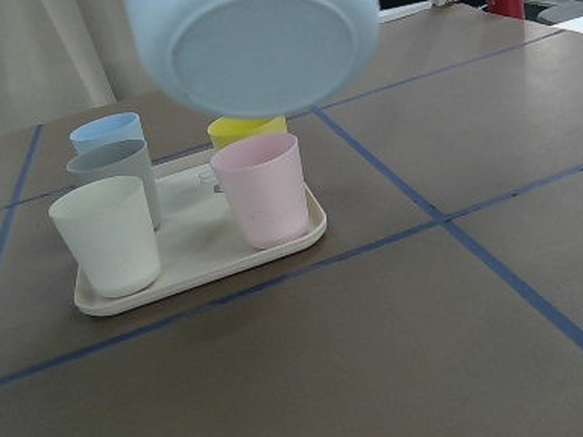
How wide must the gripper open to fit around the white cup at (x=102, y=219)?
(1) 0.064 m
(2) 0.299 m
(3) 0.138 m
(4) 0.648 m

1

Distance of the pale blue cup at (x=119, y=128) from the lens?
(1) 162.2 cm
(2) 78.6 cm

2

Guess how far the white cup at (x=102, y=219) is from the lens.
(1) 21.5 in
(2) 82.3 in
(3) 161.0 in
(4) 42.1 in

1

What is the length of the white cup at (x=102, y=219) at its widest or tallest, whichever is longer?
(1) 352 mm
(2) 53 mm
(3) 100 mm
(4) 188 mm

3

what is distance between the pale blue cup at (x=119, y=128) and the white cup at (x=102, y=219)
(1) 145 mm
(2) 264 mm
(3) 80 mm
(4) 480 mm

2

